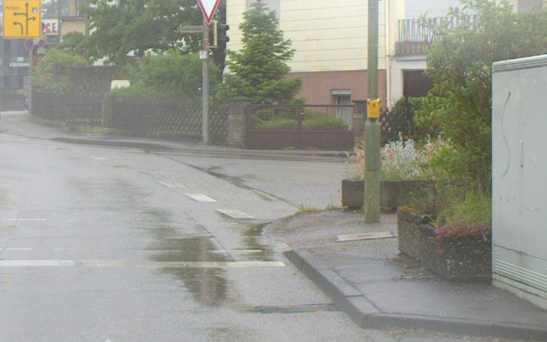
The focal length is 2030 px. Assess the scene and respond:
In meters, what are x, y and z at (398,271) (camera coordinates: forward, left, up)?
(15.14, -0.93, -0.74)

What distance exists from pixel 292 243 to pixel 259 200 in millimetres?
6751

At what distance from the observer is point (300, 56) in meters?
47.8

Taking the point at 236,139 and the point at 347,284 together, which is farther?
the point at 236,139

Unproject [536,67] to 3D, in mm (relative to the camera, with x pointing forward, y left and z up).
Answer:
(12845, -1644, 645)

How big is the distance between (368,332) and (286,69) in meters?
35.1

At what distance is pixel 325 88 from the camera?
51.0 meters

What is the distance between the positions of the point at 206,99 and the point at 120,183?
26.7 meters

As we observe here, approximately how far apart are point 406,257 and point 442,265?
81.9 inches

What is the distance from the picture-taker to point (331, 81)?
166 ft

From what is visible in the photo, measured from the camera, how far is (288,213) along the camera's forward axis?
78.7ft

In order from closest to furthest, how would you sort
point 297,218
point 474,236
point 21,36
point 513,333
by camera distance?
point 513,333
point 474,236
point 297,218
point 21,36

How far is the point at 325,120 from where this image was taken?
47159 millimetres

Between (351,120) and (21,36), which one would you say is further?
(21,36)

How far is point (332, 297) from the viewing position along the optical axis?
47.8 ft

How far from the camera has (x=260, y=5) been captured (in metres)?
53.7

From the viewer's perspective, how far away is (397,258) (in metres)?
16.3

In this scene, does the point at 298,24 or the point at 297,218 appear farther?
the point at 298,24

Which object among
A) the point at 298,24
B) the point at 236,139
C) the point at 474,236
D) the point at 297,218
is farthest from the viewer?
the point at 298,24

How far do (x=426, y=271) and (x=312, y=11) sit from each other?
3672 centimetres

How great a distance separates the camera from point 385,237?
747 inches

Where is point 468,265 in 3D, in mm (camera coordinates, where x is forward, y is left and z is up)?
(13912, -1321, -632)

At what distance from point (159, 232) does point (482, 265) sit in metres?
7.48
